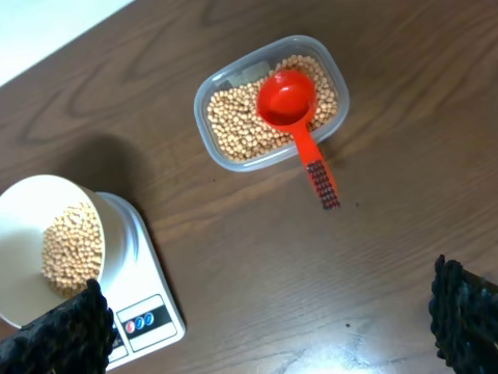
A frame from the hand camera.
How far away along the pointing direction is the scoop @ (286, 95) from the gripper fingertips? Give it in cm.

Around 30.5 centimetres to go.

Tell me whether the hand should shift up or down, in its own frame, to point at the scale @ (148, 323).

It's down in the gripper's frame.

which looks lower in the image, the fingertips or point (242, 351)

Point (242, 351) is lower in the image.

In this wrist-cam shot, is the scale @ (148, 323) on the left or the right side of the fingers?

Left, as far as I can tell.

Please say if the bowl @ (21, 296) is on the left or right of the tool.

Left, no doubt.

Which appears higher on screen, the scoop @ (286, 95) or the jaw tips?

The scoop @ (286, 95) is higher in the picture.

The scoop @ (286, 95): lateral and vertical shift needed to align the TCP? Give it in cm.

Just 2.8 centimetres right and 0.8 centimetres up.

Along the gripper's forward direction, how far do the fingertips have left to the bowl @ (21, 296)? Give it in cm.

22.5 centimetres from the fingertips.

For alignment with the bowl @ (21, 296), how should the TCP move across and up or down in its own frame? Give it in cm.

The gripper should go 27.7 centimetres left and 20.7 centimetres down.

